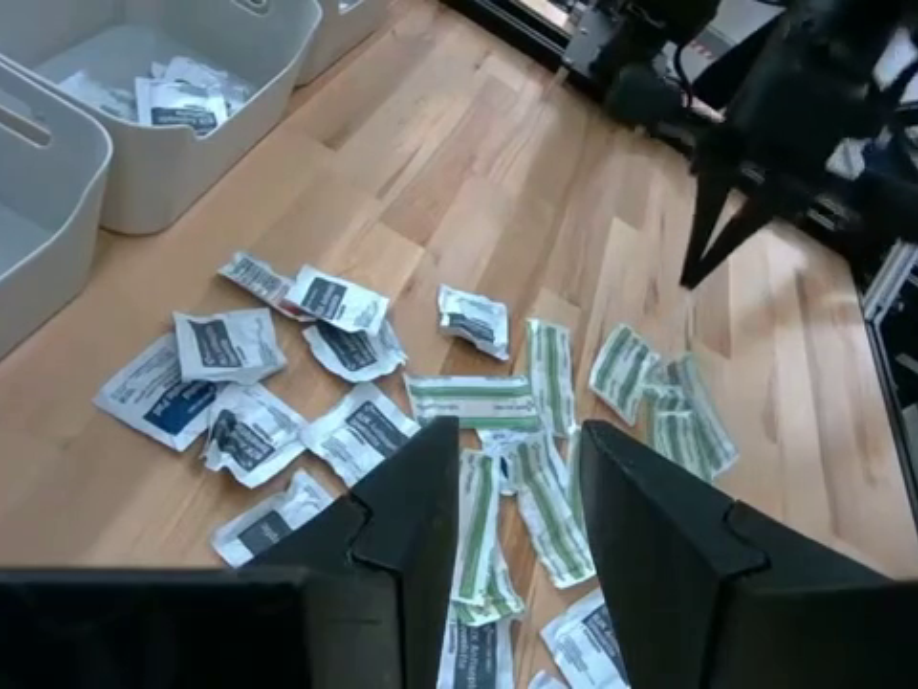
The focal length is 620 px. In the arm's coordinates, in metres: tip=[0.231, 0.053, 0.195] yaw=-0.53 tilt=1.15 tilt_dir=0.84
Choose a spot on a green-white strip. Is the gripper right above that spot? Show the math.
Green-white strip: pixel (549, 356)
Spot straight below the gripper: below the image
Offset right in the image ≈ 0.128 m
Offset up in the image ≈ 0.225 m
Image right, in the arm's axes = (cos(yaw), sin(yaw)) = (cos(-0.53), sin(-0.53)) = (0.863, -0.506)
Image up, in the arm's axes = (-sin(yaw), cos(yaw)) = (0.506, 0.863)
Move = offset right × image right + offset up × image up = 0.128 × (0.863, -0.506) + 0.225 × (0.506, 0.863) = (0.224, 0.129) m
New position = tip + move = (0.231, 0.053) + (0.224, 0.129) = (0.455, 0.182) m
Length of the move = √(0.224² + 0.129²) = 0.258 m
Lined up (within 0.02 m)? 0.258 ≥ 0.02, so no
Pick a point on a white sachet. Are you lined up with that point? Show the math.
White sachet: pixel (230, 353)
Spot straight below the gripper: below the image
Offset right in the image ≈ -0.067 m
Offset up in the image ≈ 0.154 m
Image right, in the arm's axes = (cos(yaw), sin(yaw)) = (cos(-0.53), sin(-0.53)) = (0.863, -0.506)
Image up, in the arm's axes = (-sin(yaw), cos(yaw)) = (0.506, 0.863)
Move = offset right × image right + offset up × image up = -0.067 × (0.863, -0.506) + 0.154 × (0.506, 0.863) = (0.020, 0.167) m
New position = tip + move = (0.231, 0.053) + (0.020, 0.167) = (0.251, 0.220) m
Length of the move = √(0.020² + 0.167²) = 0.168 m
Lined up (within 0.02 m)? 0.168 ≥ 0.02, so no
